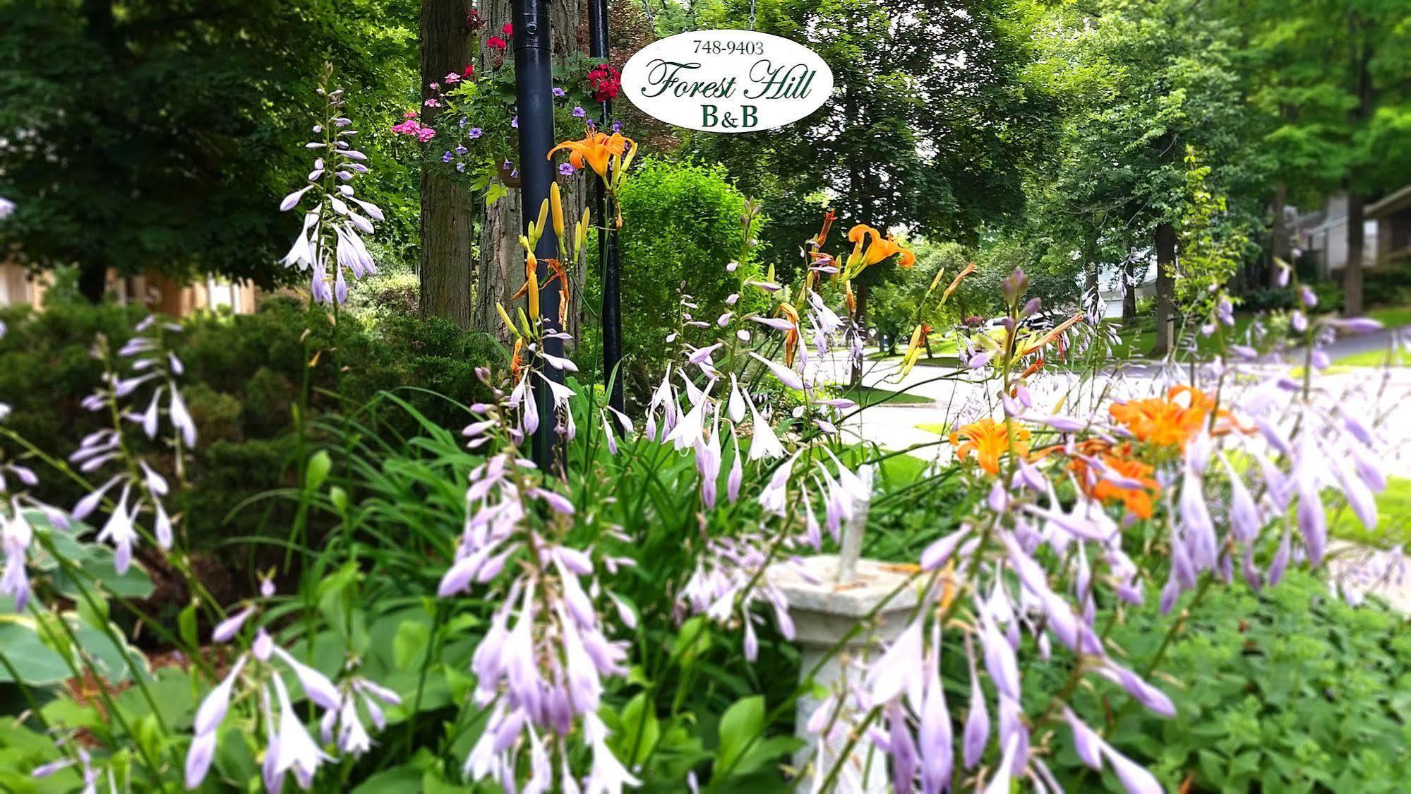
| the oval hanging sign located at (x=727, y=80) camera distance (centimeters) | 430.0 |
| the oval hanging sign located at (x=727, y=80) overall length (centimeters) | 83.6 |
